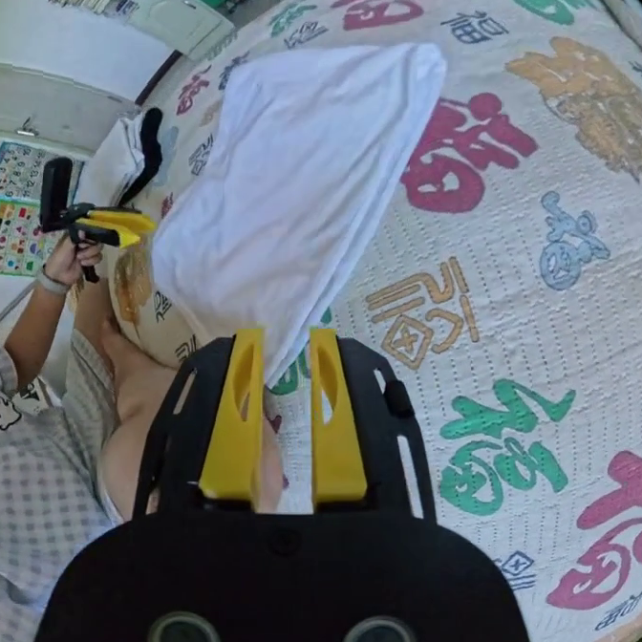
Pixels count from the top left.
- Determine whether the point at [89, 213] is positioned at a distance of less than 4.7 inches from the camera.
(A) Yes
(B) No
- (B)
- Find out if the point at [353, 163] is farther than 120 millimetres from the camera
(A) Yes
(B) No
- (A)
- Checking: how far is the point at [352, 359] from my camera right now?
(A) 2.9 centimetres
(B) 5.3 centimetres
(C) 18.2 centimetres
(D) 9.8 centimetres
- (D)
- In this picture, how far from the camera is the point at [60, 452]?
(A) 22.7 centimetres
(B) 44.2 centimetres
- (A)
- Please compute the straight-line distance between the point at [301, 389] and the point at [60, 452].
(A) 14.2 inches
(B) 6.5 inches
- (A)
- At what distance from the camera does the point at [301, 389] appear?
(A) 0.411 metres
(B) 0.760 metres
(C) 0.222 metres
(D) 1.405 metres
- (C)
